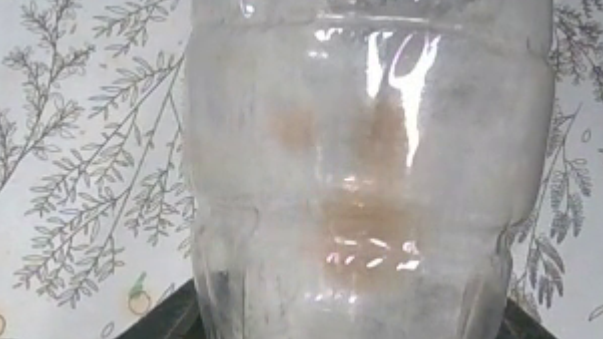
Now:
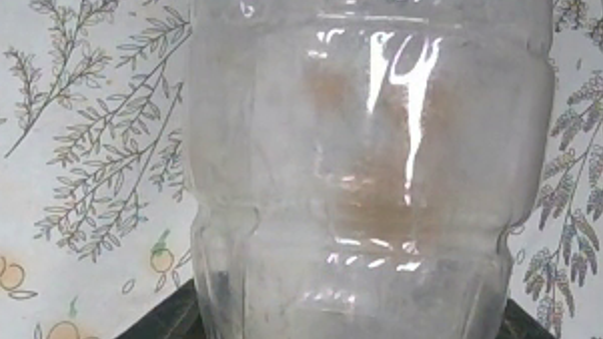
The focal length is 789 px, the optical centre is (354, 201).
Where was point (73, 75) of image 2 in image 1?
[47, 127]
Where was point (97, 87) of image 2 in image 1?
[70, 137]
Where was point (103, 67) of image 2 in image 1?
[76, 118]
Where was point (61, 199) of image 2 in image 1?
[39, 248]
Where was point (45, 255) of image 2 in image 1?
[24, 304]
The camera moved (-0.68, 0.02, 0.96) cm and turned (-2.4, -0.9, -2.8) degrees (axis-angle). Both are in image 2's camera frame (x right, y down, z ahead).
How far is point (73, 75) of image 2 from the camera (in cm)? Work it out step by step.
Match in image 1: (47, 127)
Lens distortion: small
Corrected for the turn = (47, 127) rotated by (2.4, 0.9, 2.8) degrees = (64, 79)
Parallax in x = 64 - 73 = -9 px, too small to triangulate
Depth by eye ~ 29.6 cm
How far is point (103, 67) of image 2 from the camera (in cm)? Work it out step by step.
Match in image 1: (76, 118)
Lens distortion: small
Corrected for the turn = (76, 118) rotated by (2.4, 0.9, 2.8) degrees = (94, 72)
Parallax in x = 94 - 103 = -9 px, too small to triangulate
Depth by eye ~ 29.8 cm
